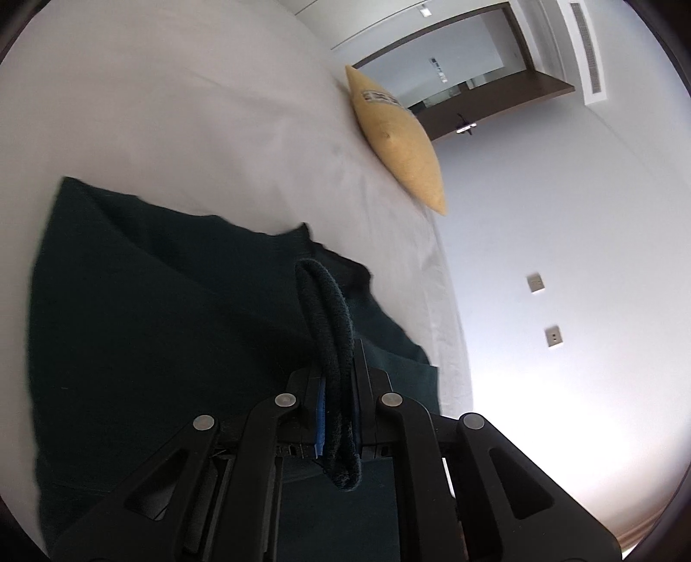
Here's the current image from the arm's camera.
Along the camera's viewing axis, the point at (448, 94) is 2.50 m out.
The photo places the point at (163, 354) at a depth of 0.12 m.
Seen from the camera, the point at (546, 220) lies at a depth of 1.35 m.
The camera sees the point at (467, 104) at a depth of 1.82 m.
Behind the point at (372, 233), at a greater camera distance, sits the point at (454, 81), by 1.89 m.
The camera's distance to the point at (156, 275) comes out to 0.13 m.
